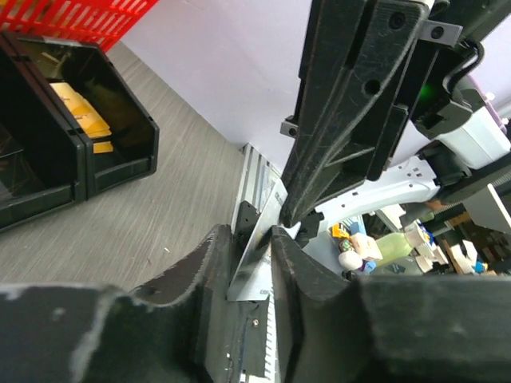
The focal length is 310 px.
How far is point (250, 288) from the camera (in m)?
0.166
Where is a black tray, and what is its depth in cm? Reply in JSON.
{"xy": [85, 69], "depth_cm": 41.9}
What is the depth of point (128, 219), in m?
0.401
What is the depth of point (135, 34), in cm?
61.0
